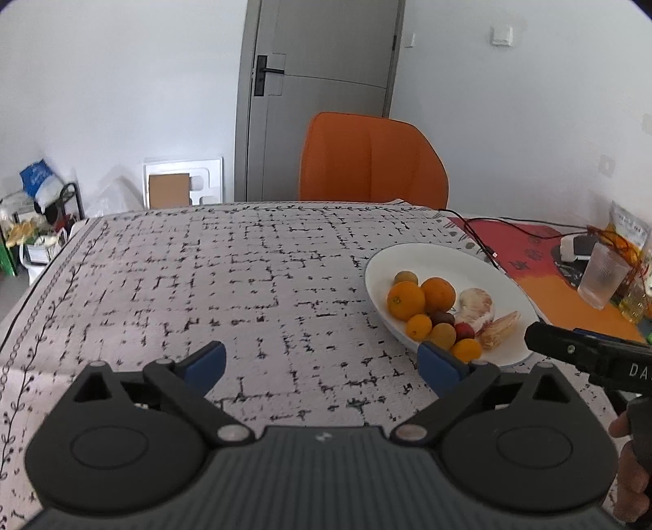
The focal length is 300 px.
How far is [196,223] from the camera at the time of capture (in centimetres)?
44.0

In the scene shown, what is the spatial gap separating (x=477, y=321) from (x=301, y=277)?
0.203 m

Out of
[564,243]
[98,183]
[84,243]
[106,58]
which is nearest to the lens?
[84,243]

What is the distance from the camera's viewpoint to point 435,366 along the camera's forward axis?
114 mm

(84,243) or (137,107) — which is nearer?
(84,243)

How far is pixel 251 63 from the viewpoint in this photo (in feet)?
4.244

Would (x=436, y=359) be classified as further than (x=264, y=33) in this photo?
No

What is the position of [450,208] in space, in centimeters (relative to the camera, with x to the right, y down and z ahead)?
(56.9, -28.6, 125.7)

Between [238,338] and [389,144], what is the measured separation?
30.19 inches

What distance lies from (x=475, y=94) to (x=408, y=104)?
0.534 m

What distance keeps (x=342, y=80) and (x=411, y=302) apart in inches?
64.39

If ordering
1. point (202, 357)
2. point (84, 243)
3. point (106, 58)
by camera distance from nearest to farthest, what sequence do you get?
point (202, 357)
point (84, 243)
point (106, 58)

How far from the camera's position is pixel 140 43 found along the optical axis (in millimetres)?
1038

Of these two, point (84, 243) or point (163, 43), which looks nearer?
point (84, 243)

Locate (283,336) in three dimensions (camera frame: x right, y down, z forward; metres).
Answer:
(-0.037, 0.059, 0.275)

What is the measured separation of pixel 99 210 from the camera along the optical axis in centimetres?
128.4

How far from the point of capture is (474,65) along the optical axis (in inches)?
36.42

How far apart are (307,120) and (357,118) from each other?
0.893m

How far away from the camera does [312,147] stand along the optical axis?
0.701 m

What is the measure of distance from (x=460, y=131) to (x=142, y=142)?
5.361ft

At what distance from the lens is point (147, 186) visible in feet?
4.789

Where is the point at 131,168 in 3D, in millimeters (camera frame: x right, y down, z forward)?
(-1110, -601, 1426)

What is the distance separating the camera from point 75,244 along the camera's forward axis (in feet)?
1.163
